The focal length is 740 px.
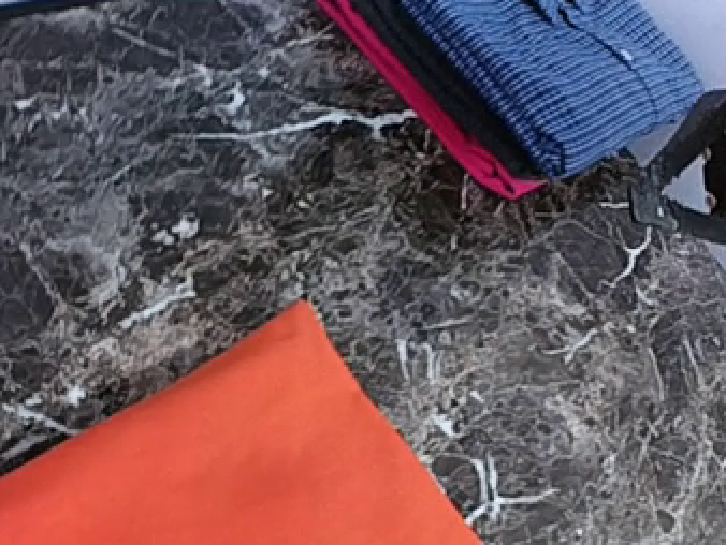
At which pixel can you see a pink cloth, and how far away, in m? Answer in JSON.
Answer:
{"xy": [439, 106], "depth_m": 0.494}

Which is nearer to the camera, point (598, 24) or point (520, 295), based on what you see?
point (520, 295)

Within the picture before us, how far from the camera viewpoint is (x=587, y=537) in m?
0.38

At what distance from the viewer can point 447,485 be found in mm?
351

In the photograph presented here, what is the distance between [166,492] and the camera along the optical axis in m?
0.26

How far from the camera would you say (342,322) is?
37.5 centimetres

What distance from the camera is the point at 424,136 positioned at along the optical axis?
498 millimetres

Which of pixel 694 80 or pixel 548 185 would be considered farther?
pixel 694 80

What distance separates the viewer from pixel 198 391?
29.4 centimetres

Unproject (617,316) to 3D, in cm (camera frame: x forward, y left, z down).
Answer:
(49.8, -17.9, 3.1)

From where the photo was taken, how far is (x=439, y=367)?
39.1cm

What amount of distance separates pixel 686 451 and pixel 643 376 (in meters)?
0.06

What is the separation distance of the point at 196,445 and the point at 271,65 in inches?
10.80

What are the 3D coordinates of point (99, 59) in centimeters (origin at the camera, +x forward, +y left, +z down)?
(39.3, 15.0, -12.4)

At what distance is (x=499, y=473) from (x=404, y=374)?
73 millimetres

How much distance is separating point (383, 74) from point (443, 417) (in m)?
0.26

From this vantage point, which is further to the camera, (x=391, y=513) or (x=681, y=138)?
(x=391, y=513)

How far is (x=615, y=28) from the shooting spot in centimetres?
58.9
